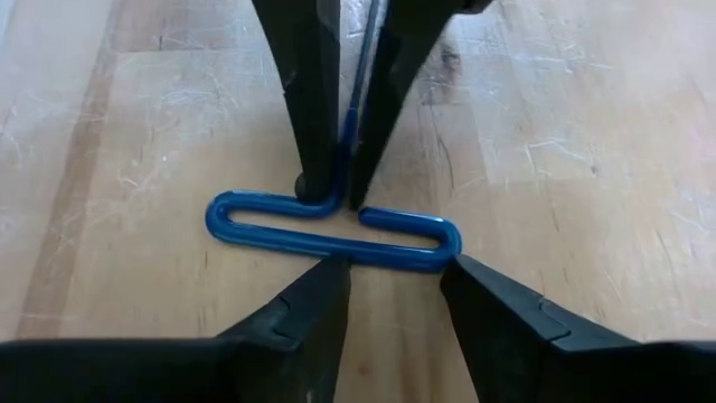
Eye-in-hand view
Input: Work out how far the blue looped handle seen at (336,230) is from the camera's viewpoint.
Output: 0.105 m.
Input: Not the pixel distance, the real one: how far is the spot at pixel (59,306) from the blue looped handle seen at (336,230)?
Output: 0.075 m.
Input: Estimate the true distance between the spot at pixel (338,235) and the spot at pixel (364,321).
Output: 0.025 m.
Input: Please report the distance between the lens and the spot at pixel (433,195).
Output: 0.112 m.
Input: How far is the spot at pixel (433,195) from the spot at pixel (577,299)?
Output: 0.050 m.
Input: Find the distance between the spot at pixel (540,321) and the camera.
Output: 0.063 m.
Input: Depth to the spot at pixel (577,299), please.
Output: 0.102 m.
